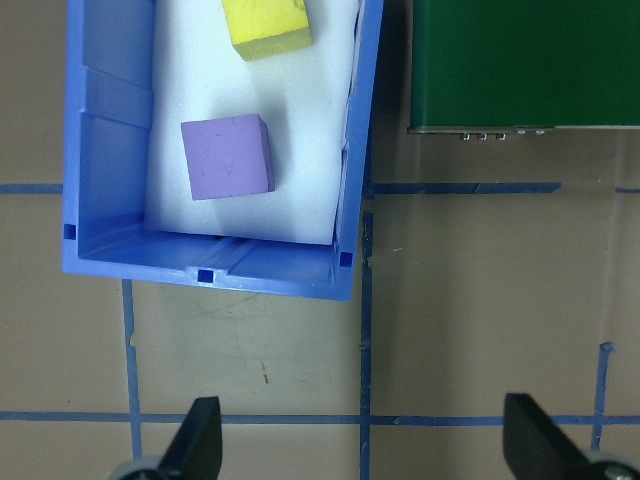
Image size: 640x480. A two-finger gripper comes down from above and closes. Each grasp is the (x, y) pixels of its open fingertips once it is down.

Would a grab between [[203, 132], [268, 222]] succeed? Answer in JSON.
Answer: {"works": false, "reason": "finger_hits_object"}

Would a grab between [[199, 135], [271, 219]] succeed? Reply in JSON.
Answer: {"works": false, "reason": "finger_hits_object"}

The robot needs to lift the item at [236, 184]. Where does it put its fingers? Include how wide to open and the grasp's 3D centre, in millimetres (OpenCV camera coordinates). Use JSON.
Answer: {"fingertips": [[184, 165], [282, 152]], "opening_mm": 81, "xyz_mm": [-75, -67, 380]}

